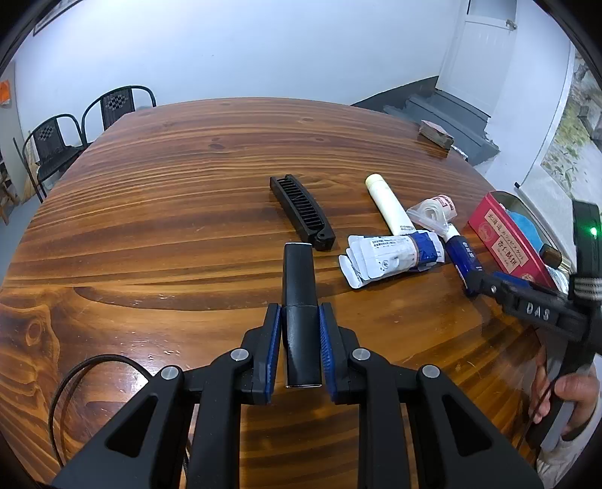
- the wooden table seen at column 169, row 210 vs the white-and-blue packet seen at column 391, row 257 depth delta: 3.8 centimeters
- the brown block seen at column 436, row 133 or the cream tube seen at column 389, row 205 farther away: the brown block
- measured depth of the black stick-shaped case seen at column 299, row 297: 11.6 centimeters
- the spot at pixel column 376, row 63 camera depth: 128.7 centimeters
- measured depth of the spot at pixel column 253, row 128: 36.4 centimeters
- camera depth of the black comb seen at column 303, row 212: 20.7 centimeters
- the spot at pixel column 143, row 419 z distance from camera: 4.5 centimeters
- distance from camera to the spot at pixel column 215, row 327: 14.2 centimeters
